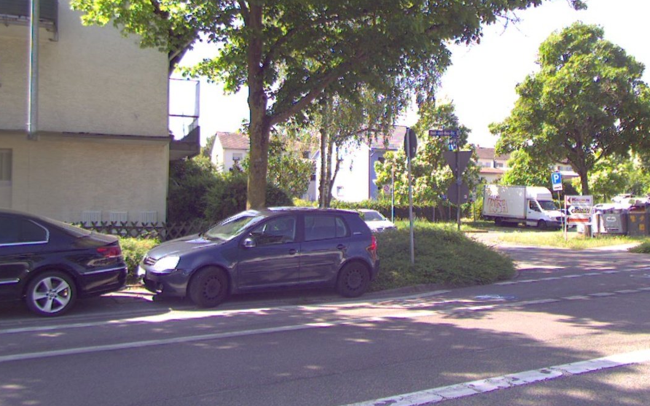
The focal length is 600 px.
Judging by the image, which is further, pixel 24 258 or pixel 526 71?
pixel 526 71

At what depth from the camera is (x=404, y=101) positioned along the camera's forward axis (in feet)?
75.3

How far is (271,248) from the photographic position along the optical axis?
9.82 metres

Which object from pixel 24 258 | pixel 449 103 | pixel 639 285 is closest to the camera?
pixel 24 258

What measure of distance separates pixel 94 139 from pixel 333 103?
7.15 meters

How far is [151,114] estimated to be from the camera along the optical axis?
60.2 ft

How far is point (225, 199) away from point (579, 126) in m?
22.0

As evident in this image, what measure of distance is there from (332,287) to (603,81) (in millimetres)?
19372

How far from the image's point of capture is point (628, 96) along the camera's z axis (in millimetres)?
27316

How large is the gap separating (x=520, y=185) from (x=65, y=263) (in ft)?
135

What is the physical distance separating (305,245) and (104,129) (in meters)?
10.3

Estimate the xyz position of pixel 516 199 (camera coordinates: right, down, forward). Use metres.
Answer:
(14.58, -0.28, 45.60)

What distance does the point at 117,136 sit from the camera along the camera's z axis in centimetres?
1738

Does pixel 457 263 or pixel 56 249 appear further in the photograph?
pixel 457 263

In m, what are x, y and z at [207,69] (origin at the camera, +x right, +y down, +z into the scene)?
(-3.03, -3.33, 15.64)

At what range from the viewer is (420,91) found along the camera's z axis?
76.6 feet

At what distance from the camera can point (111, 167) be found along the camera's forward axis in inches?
709

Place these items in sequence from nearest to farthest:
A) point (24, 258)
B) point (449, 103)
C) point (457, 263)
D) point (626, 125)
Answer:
point (24, 258) → point (457, 263) → point (626, 125) → point (449, 103)

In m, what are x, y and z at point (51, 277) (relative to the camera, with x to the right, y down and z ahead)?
(-3.78, 0.99, 8.52)

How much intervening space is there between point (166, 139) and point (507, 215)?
111 feet

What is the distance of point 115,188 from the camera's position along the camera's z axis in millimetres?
18054

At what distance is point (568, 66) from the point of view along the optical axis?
2610 cm

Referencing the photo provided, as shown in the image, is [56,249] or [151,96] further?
[151,96]
